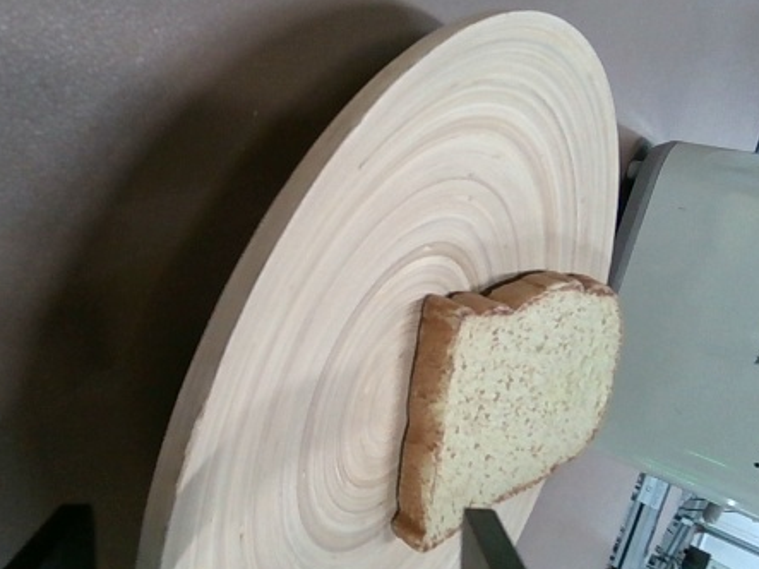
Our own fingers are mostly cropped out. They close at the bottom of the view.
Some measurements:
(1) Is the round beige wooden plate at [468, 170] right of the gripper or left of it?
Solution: right
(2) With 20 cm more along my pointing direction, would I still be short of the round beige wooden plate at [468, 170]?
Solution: no
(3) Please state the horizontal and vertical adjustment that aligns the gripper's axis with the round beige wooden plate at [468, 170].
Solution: right by 6.5 cm, then up by 10.2 cm
